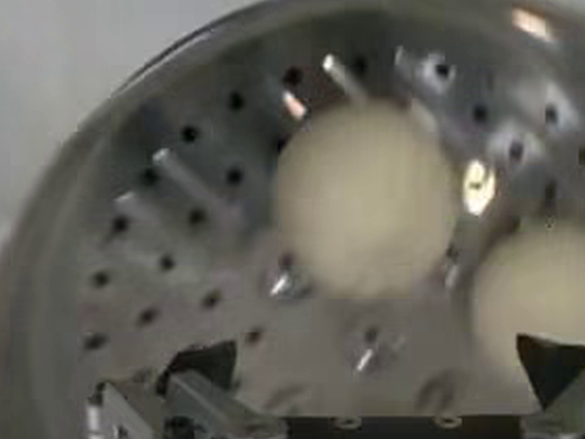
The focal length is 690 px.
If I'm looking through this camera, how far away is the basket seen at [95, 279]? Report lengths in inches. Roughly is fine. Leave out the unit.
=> 11
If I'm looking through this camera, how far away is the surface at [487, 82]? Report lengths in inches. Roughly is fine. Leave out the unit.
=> 11
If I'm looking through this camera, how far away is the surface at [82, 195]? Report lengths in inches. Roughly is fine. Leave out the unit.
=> 11
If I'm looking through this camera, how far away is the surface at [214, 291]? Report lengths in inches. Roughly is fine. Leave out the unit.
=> 12
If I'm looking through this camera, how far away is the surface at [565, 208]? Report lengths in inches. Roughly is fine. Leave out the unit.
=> 12
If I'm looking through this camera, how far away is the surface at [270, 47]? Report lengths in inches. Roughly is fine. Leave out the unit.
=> 11
